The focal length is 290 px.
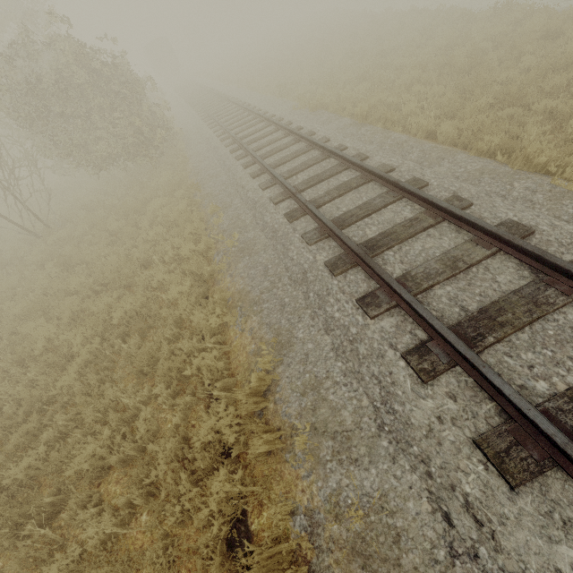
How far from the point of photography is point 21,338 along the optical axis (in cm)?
689

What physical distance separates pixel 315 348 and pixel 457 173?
177 inches

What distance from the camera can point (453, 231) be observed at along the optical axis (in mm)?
4309

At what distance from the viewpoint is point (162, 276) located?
6809mm

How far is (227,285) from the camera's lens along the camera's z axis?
5688 mm

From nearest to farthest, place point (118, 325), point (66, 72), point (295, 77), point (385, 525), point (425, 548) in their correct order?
point (425, 548)
point (385, 525)
point (118, 325)
point (66, 72)
point (295, 77)

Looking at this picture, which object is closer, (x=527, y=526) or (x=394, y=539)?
(x=527, y=526)

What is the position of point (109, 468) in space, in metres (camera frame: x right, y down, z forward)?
(-2.59, 2.67, 4.20)

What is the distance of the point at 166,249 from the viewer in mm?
7742

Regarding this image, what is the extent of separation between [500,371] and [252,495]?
10.0 ft

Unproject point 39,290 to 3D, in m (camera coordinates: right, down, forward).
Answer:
(-7.29, 0.12, 8.47)

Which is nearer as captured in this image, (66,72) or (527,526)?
(527,526)

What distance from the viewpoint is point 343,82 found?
43.3 feet

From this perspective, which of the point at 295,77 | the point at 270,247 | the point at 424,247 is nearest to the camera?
the point at 424,247

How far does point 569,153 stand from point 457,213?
3.14 metres

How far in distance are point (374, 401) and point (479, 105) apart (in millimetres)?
7912

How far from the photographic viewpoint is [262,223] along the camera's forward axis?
6453 millimetres

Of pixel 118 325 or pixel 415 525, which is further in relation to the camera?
pixel 118 325

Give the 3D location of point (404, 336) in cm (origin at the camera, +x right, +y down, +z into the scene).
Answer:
(140, 59, 342)

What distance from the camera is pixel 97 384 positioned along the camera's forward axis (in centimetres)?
489

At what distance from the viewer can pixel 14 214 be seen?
17.0 meters
